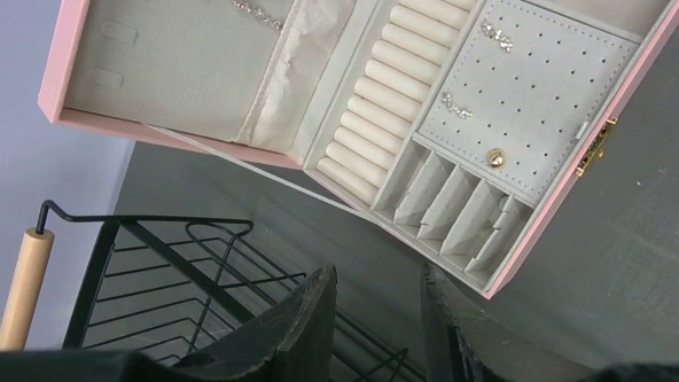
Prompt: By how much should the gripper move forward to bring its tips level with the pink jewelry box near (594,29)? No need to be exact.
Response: About 0.17 m, forward only.

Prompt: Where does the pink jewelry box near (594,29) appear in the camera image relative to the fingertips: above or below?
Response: In the camera image, the pink jewelry box near (594,29) is above the fingertips.

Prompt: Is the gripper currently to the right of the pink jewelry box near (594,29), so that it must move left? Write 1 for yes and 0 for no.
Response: 0

